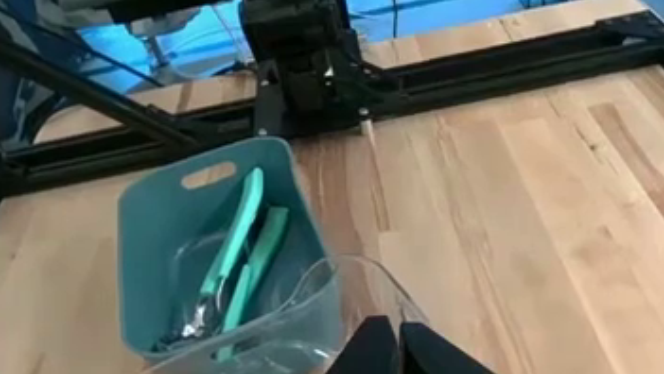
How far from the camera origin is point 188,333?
436 millimetres

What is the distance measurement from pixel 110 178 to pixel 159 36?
2.145 metres

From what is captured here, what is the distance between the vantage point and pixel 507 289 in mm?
443

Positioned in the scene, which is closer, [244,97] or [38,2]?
[244,97]

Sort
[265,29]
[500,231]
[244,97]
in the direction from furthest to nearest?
[244,97] → [265,29] → [500,231]

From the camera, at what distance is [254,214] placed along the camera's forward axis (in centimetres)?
50.8

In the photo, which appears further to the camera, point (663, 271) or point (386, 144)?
point (386, 144)

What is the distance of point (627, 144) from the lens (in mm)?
543

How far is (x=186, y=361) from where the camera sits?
0.358 m

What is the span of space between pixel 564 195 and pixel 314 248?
21.4cm

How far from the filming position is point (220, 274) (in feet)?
1.526

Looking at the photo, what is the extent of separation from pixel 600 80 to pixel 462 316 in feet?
1.107

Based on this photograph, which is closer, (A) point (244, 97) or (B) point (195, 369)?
(B) point (195, 369)

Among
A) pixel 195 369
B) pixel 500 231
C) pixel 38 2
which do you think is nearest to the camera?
pixel 195 369

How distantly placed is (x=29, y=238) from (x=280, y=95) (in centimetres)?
29.9

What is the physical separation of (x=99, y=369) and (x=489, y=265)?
0.311 metres

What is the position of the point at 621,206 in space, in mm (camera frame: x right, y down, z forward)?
(234, 16, 486)

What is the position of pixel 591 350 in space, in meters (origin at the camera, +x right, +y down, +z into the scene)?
(0.171, 0.107, 0.389)

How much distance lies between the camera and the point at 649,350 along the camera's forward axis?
0.380 meters

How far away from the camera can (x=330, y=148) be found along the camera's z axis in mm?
634

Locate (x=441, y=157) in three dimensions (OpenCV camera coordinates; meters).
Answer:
(0.105, -0.027, 0.585)

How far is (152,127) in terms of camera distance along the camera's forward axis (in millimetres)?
649

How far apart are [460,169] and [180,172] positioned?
0.820ft
